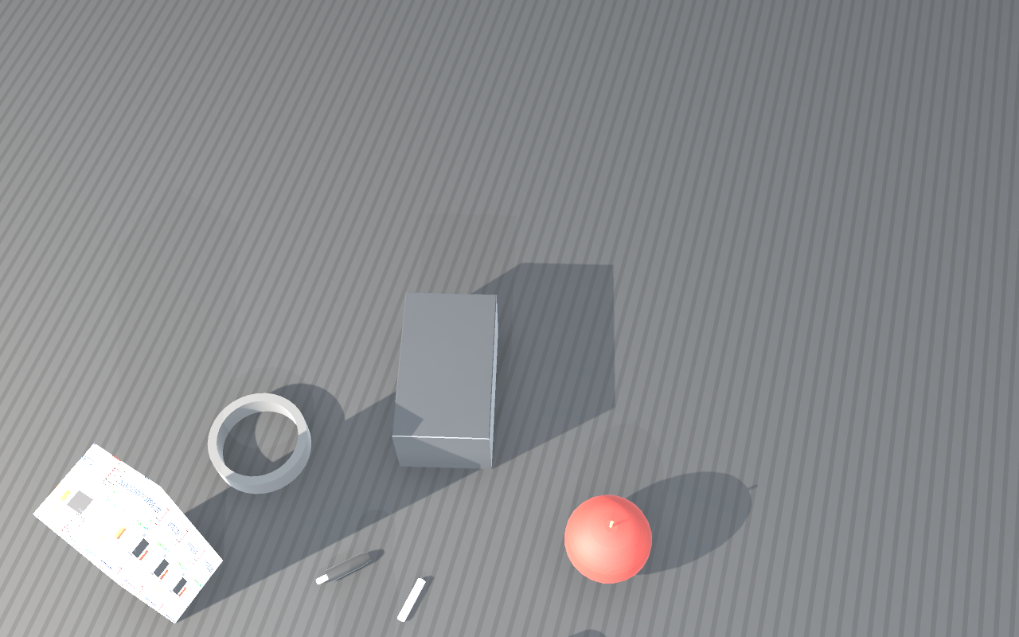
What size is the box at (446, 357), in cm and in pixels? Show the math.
Physical span ≈ 16.3 cm
Edge pixels: (441, 467), (449, 293)
Span in pixels = √((449 − 441)² + (467 − 293)²) = 174 px
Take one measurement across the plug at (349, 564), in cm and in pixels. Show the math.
Physical span ≈ 5.1 cm
Edge pixels: (317, 581), (369, 555)
Span in pixels = √((369 − 317)² + (581 − 555)²) = 58 px
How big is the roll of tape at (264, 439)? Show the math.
Physical span ≈ 9.1 cm
Edge pixels: (215, 467), (303, 419)
Span in pixels = √((303 − 215)² + (467 − 419)²) = 100 px
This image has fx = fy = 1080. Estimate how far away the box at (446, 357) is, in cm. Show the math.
Distance = focal length × physical span ÷ span in pixels = 1080 × 16.3 ÷ 174 = 101.2 cm
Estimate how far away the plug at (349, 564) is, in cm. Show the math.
Distance = focal length × physical span ÷ span in pixels = 1080 × 5.1 ÷ 58 = 95.0 cm
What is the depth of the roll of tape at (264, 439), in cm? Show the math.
Distance = focal length × physical span ÷ span in pixels = 1080 × 9.1 ÷ 100 = 98.3 cm
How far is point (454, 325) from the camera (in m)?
1.009
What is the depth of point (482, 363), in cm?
98.9
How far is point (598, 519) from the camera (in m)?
0.922
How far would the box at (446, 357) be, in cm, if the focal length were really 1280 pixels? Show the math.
Distance = focal length × physical span ÷ span in pixels = 1280 × 16.3 ÷ 174 = 119.9 cm
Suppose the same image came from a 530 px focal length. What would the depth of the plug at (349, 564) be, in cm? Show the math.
Distance = focal length × physical span ÷ span in pixels = 530 × 5.1 ÷ 58 = 46.6 cm
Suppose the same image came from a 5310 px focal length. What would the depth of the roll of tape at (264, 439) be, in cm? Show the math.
Distance = focal length × physical span ÷ span in pixels = 5310 × 9.1 ÷ 100 = 483.2 cm
